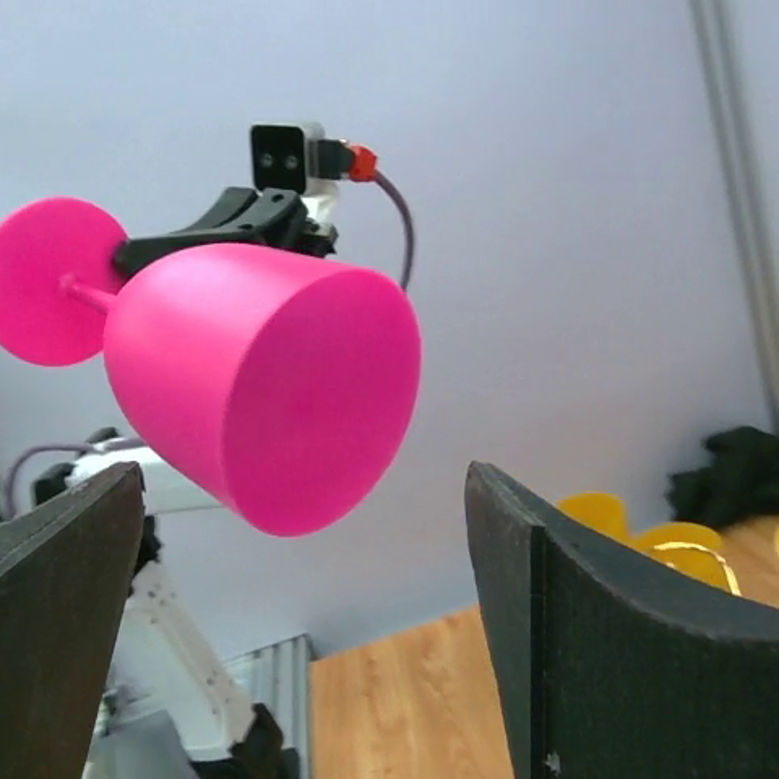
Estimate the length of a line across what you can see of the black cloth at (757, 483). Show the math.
True size ~ 11.2 cm
Edge pixels: (744, 428), (765, 514)
Size in pixels = sqrt((765 - 744)**2 + (514 - 428)**2) = 89 px
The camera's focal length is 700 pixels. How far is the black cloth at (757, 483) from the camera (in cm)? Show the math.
Distance = focal length * true size / size in pixels = 700 * 11.2 / 89 = 88.1 cm
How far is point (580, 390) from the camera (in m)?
0.915
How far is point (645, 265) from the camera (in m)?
0.869
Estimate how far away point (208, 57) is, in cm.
77.4
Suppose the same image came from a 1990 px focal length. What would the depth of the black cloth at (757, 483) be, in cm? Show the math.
Distance = focal length * true size / size in pixels = 1990 * 11.2 / 89 = 250.4 cm
